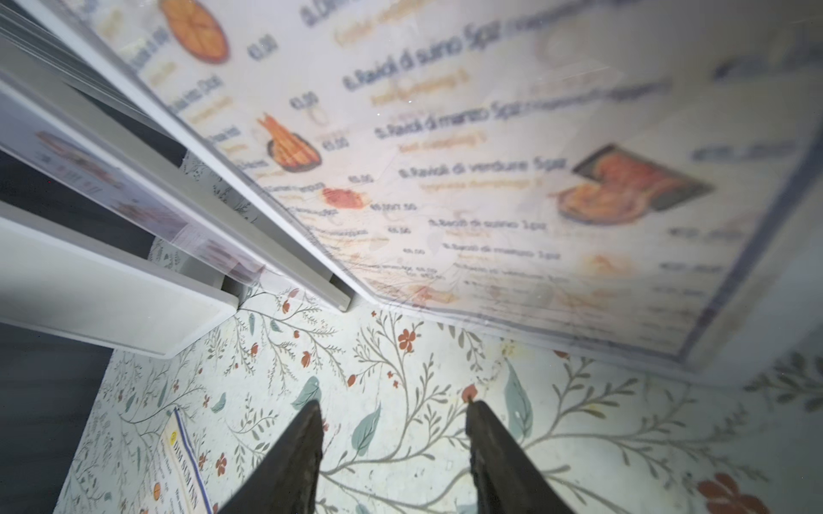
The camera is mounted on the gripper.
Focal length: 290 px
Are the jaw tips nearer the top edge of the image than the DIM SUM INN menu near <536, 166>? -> no
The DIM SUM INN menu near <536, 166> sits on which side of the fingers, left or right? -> right
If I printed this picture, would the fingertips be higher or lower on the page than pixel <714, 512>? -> higher
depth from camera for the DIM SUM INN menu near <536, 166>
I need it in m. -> 0.063 m
